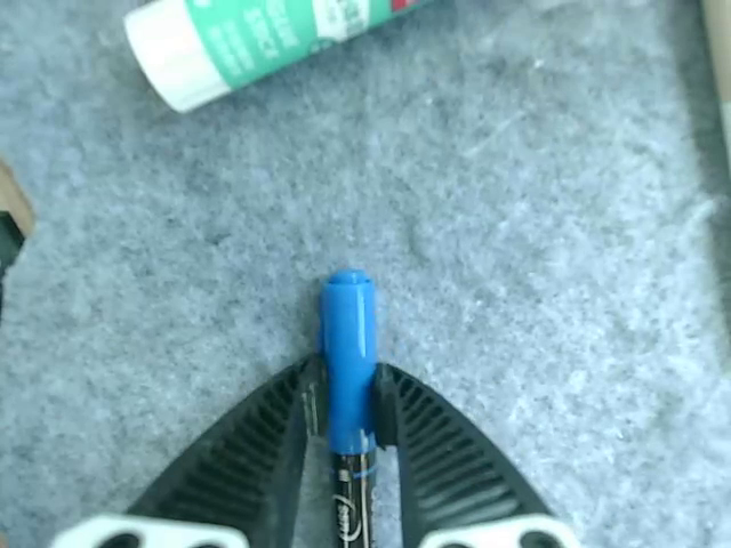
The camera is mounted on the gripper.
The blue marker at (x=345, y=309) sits 4.4 inches from the camera.
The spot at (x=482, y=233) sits 4.6 inches from the camera.
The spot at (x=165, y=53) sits 3.7 inches from the camera.
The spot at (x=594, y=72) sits 4.4 inches from the camera.
